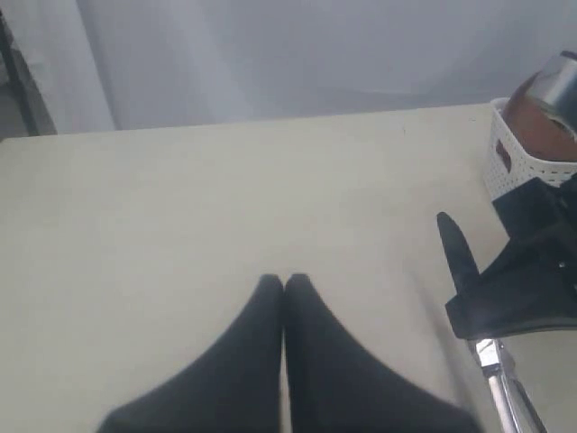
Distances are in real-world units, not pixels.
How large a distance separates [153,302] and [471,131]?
49.8 cm

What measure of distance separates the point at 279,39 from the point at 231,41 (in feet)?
0.240

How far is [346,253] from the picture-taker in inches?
17.14

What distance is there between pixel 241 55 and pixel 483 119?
0.381 m

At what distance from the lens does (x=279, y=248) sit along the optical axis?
1.470ft

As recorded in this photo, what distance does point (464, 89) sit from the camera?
0.749 m

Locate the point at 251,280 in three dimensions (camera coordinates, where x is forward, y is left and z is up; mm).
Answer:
(411, 33, -78)

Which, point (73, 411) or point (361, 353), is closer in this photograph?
point (361, 353)

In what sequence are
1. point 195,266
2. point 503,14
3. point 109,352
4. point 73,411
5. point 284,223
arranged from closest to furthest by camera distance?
point 73,411, point 109,352, point 195,266, point 284,223, point 503,14

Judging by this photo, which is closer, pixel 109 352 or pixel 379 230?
pixel 109 352

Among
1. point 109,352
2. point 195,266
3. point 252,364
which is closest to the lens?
point 252,364

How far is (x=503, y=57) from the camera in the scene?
724 mm

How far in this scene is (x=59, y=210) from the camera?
52.4cm

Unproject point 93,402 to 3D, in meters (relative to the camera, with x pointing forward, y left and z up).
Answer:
(0.318, 0.137, -0.146)

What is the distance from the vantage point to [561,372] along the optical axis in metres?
0.321

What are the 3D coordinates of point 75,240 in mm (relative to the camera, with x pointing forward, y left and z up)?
(475, 225, -47)

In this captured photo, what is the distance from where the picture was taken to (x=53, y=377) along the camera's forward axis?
0.337 m

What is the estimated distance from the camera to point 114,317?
0.383 metres

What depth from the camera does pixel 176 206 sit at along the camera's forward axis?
520mm

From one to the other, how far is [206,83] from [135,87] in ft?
0.355

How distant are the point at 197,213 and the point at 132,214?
7.5cm

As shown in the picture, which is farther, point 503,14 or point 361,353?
point 503,14

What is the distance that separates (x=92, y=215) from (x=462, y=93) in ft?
1.985
